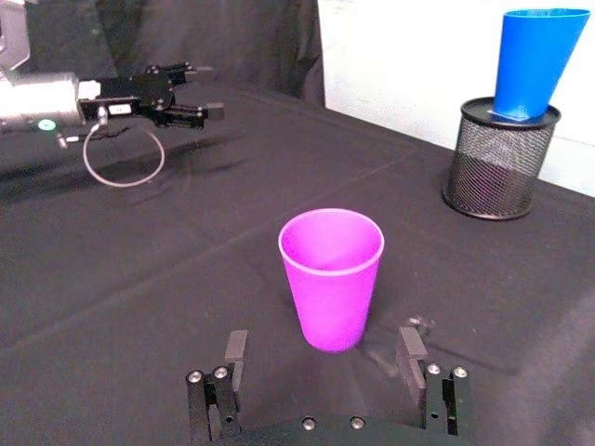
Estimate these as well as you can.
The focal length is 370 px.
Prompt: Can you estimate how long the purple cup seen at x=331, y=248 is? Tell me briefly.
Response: Looks like 92 mm.

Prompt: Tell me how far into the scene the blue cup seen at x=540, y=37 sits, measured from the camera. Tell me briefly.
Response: About 289 mm from the camera.

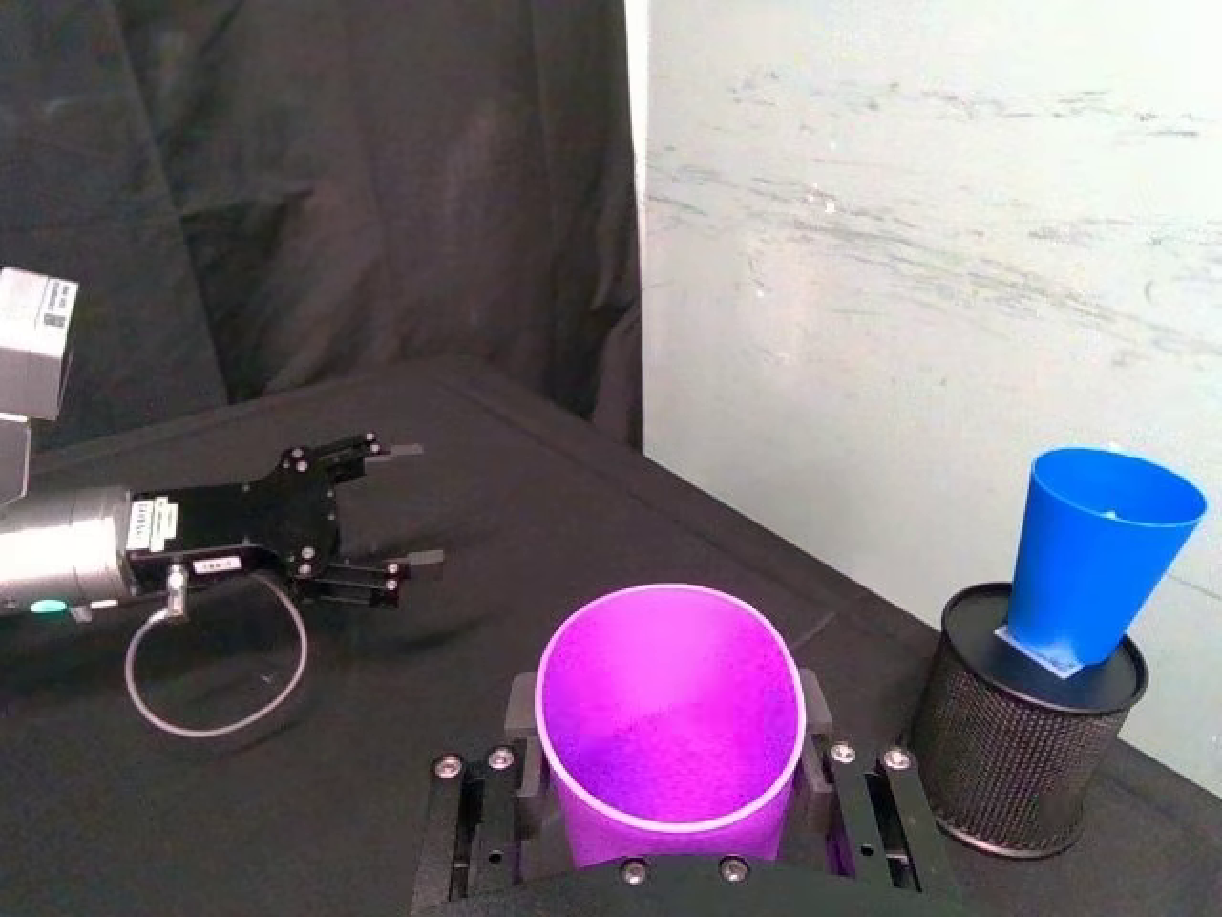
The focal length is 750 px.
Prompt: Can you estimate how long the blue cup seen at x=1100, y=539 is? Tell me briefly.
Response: Looks like 93 mm.

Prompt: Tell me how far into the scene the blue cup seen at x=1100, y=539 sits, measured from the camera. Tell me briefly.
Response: About 293 mm from the camera.

